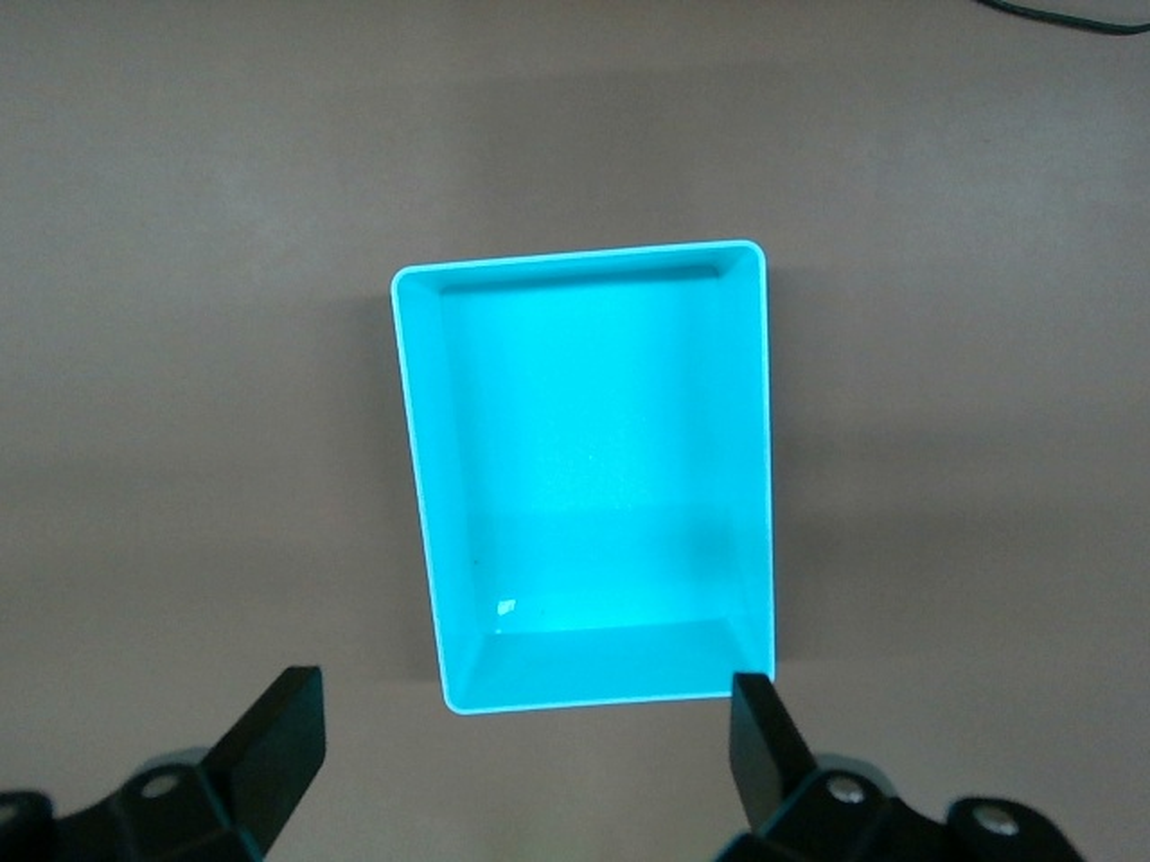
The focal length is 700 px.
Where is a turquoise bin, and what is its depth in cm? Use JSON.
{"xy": [584, 390], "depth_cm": 55.1}
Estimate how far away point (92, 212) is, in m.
0.535
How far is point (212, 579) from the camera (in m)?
0.593
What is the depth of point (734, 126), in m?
0.516
